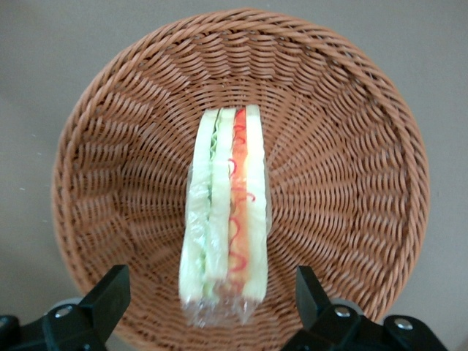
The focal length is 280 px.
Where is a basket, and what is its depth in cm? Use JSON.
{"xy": [351, 146], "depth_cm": 25.7}
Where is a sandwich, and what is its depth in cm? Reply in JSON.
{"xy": [225, 212], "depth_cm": 17.4}
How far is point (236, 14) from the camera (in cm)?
20.1
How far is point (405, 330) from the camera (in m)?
0.092
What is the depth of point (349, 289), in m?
0.248
